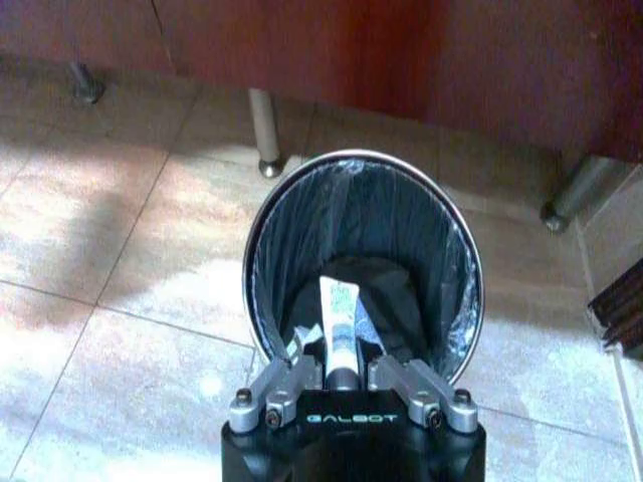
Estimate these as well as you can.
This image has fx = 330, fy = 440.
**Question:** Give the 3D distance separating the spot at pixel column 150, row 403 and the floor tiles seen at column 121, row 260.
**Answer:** approx. 0.245 metres

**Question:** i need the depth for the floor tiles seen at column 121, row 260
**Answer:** approx. 0.665 metres

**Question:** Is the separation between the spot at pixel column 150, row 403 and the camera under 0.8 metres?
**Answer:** yes

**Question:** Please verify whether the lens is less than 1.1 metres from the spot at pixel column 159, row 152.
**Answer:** yes

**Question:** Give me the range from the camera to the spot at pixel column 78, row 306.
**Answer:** approx. 0.621 metres

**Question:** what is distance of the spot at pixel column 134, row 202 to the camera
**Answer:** approx. 0.727 metres

